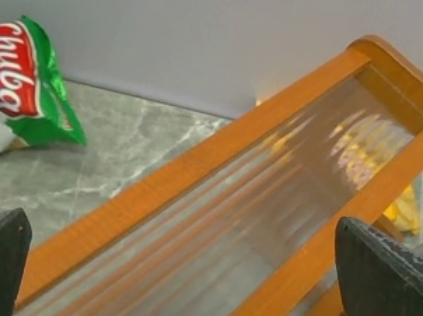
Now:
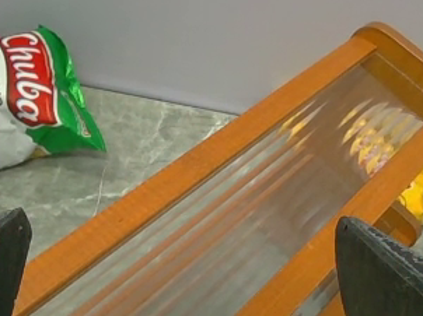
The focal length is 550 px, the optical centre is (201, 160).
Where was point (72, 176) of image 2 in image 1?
[50, 170]
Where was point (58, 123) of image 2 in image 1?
[39, 115]
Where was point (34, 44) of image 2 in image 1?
[17, 34]
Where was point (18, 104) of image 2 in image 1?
[0, 93]
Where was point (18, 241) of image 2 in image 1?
on the gripper
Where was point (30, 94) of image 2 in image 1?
[12, 84]
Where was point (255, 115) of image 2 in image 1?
[247, 115]
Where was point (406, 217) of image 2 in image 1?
[383, 222]
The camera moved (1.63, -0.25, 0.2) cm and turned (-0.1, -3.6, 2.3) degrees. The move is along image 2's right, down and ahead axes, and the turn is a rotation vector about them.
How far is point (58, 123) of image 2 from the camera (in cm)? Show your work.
Same point in image 1: (39, 115)
Lens distortion: small
With the camera's turn undone = (39, 115) rotated by (0.1, 3.6, -2.3) degrees = (74, 121)
Shift in x = 74 - 58 = 16 px
Pixels from centre = 74 - 201 = -127 px
Depth = (focal length * move right - pixels from centre * move ahead) / shift = (550 * 1.63 - (-127) * 0.2) / 16 = (896.5 - (-25.4)) / 16 = 921.9 / 16 = 57.6 cm
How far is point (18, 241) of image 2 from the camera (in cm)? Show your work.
Same point in image 1: it moves with the camera, so can't triangulate
Depth ≈ 14.4 cm
